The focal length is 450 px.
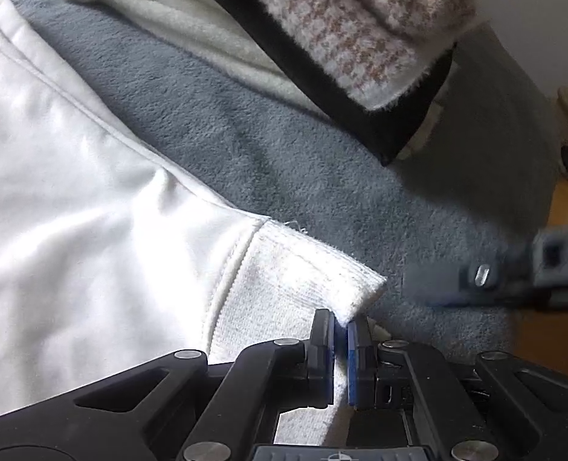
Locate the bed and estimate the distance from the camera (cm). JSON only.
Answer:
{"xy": [278, 145], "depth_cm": 30.1}

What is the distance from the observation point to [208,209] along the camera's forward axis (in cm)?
23.0

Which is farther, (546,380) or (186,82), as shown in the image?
(186,82)

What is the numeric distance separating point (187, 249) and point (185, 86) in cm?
13.5

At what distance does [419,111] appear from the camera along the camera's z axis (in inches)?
12.54

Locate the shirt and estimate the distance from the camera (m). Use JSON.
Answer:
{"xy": [8, 193], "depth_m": 0.208}

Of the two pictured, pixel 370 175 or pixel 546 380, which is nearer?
pixel 546 380

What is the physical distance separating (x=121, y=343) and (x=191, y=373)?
12.0 cm

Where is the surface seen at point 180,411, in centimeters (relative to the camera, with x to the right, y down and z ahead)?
(-2.1, 3.5, 8.2)

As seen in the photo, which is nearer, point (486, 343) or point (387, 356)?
point (387, 356)

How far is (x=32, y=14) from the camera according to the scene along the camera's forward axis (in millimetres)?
285

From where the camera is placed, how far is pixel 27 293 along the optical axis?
0.189m

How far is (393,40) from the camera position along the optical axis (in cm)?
25.7

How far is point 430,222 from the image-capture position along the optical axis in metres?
0.309

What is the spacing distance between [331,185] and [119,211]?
0.450 feet

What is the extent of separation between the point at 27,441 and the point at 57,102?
0.755ft

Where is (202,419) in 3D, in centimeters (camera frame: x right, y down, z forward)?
(-1.5, 3.2, 7.3)

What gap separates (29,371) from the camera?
6.76 inches

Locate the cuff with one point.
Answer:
[302, 277]

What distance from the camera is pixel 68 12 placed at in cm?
29.6
